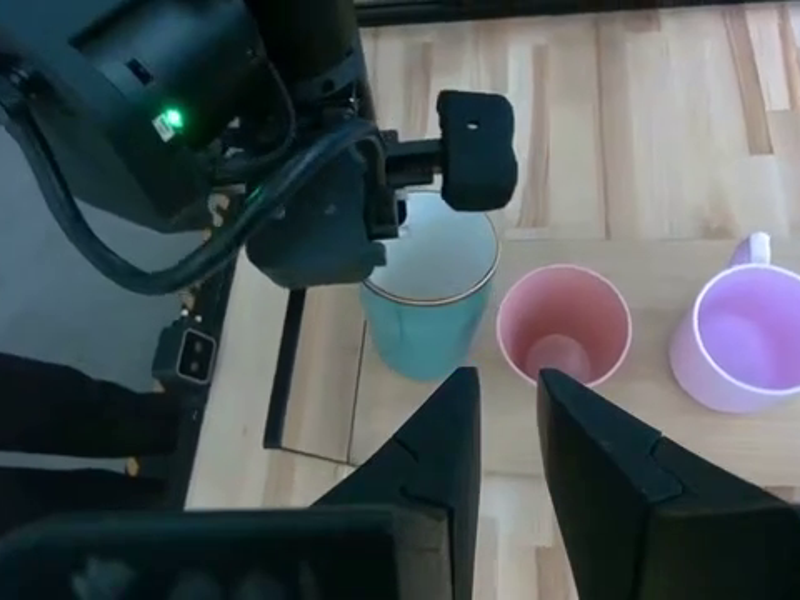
required lateral move for the salmon-pink cup @ (x=564, y=340): Right
left or right from the gripper to the lilac-purple handled mug @ (x=765, y=340): Right
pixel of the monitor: Not visible
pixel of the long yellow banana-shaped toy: Not in this picture
